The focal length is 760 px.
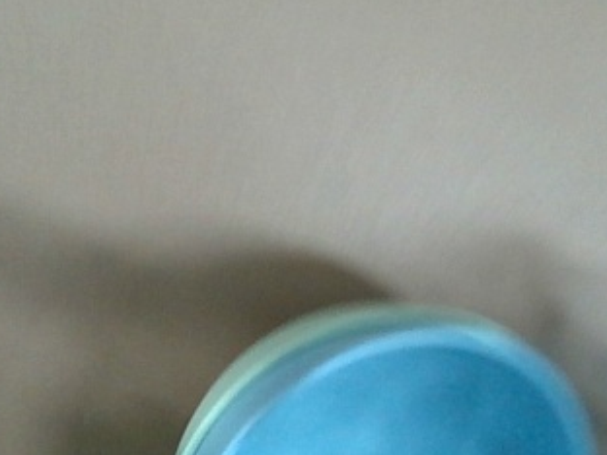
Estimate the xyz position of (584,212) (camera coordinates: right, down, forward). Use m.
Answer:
(0.103, -0.005, 0.278)

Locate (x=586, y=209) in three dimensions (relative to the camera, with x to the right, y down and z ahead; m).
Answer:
(0.104, -0.007, 0.278)

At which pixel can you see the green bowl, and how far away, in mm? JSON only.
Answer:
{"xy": [187, 448], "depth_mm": 209}

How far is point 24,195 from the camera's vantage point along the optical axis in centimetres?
22.6

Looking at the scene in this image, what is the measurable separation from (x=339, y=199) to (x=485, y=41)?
0.07 meters

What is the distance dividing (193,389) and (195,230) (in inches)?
2.16

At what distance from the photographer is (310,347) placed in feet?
0.66

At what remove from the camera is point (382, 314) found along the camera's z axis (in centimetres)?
21.6

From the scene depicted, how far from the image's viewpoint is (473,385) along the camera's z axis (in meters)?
0.23

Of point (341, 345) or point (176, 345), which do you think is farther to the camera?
point (176, 345)

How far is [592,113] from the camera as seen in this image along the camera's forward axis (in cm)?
27.1

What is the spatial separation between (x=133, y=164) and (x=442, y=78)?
4.16 inches

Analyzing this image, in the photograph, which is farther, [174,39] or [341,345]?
[174,39]

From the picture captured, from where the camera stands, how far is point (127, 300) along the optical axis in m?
0.24

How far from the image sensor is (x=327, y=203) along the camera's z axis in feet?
0.83

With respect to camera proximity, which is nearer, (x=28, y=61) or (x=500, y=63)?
(x=28, y=61)

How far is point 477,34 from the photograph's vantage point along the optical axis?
0.25 metres

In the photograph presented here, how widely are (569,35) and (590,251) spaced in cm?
7.9
